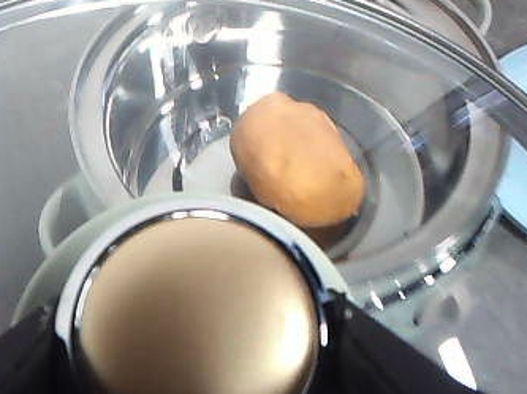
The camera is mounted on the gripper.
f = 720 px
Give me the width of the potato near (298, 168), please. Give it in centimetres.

around 6.2 cm

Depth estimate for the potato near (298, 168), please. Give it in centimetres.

around 42.2 cm

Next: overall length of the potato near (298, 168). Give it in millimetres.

around 87 mm

